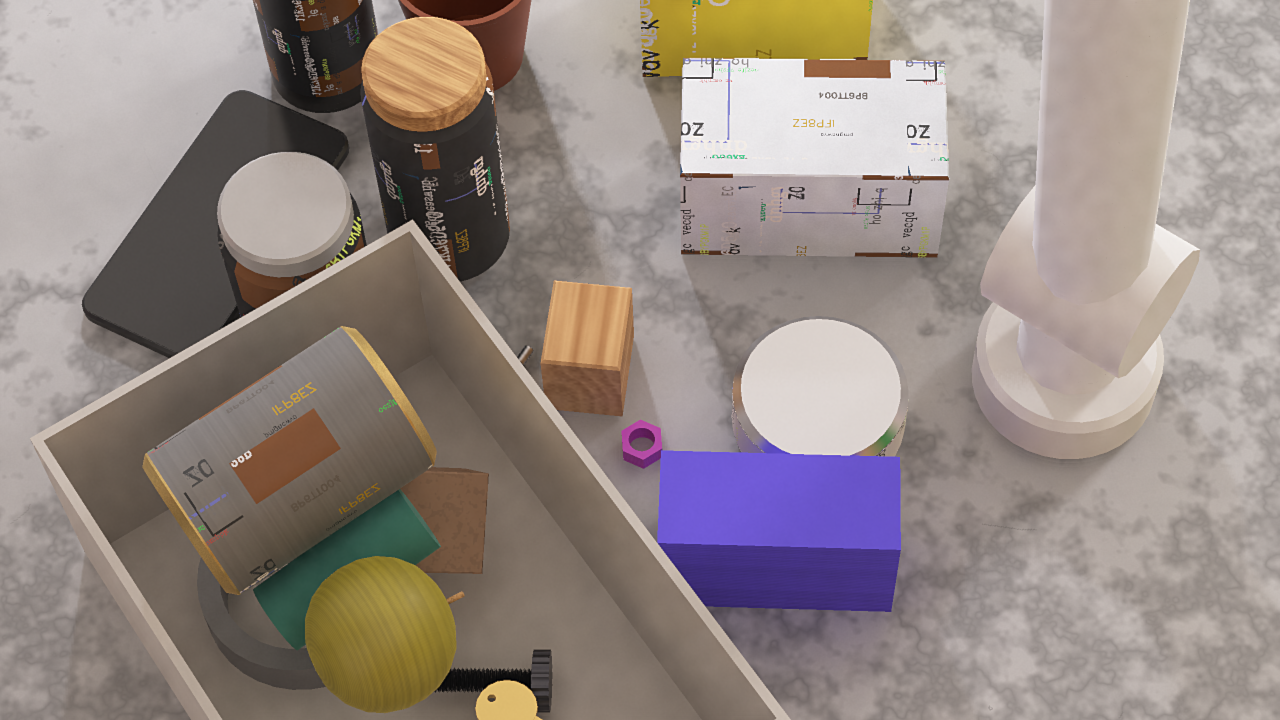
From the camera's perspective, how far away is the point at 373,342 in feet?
4.20

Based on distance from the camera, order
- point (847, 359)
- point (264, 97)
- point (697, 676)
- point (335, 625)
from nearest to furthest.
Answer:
point (335, 625) < point (697, 676) < point (847, 359) < point (264, 97)

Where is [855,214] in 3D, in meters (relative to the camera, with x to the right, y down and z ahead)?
(0.107, -0.072, 1.314)

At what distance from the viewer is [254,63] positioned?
1.42 meters

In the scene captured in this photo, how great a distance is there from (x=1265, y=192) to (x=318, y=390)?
20.65 inches

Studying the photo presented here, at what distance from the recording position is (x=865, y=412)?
1.27 m

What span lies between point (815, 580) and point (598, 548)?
0.10m

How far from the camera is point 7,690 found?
1.24m

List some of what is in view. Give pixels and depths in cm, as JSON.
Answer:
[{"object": "can", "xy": [819, 391], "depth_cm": 127.2}, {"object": "block", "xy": [783, 528], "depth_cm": 119.9}]

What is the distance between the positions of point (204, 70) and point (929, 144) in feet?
1.30

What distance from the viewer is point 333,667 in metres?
1.12

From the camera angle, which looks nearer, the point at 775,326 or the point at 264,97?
the point at 775,326

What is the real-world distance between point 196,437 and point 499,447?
203mm

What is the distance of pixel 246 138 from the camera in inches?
54.44

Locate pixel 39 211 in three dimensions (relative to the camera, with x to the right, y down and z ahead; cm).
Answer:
(-31.2, -7.7, 137.3)

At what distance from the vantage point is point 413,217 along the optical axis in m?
1.29

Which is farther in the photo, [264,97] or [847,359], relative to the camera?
[264,97]

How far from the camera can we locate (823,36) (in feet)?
4.52
